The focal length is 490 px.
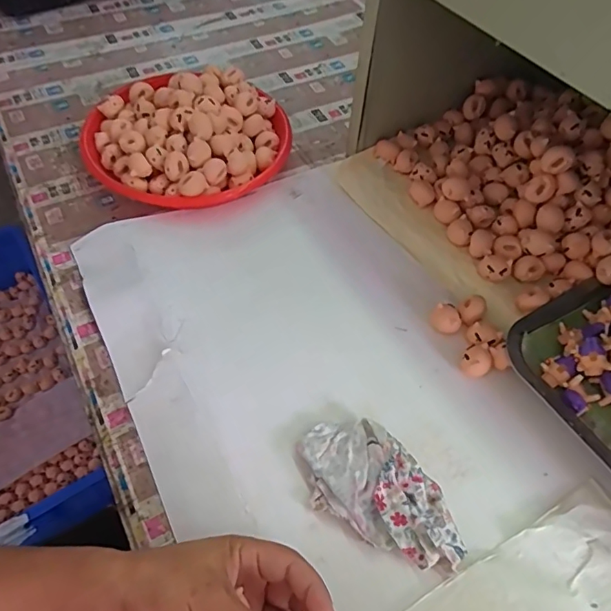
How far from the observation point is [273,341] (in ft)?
1.45

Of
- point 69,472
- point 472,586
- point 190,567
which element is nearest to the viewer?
point 190,567

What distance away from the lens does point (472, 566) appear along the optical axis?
34.8cm

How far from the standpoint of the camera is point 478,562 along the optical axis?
1.148ft

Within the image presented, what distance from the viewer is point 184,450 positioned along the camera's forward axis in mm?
385

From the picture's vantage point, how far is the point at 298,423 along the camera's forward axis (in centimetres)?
40.0

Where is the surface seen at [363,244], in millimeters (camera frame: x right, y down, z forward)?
(62, -65, 526)

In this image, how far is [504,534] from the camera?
36.2 centimetres

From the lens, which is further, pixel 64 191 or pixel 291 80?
pixel 291 80

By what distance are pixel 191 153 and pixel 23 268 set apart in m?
0.79

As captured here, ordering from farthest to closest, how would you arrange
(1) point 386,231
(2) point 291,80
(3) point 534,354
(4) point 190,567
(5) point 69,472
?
(5) point 69,472
(2) point 291,80
(1) point 386,231
(3) point 534,354
(4) point 190,567

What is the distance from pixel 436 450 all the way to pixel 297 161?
1.225 feet

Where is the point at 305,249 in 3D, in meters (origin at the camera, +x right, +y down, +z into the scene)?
(0.000, -0.057, 0.503)

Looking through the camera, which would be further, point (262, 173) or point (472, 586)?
point (262, 173)

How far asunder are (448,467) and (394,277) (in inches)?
7.68

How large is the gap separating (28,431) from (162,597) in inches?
30.85

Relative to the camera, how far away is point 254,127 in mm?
584

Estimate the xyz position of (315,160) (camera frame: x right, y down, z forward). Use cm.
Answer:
(1.2, -18.0, 60.9)

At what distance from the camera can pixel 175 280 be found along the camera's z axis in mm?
462

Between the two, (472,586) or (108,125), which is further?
(108,125)

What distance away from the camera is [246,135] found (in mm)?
579

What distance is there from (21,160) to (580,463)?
67.4 centimetres

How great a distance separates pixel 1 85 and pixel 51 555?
65.6 cm
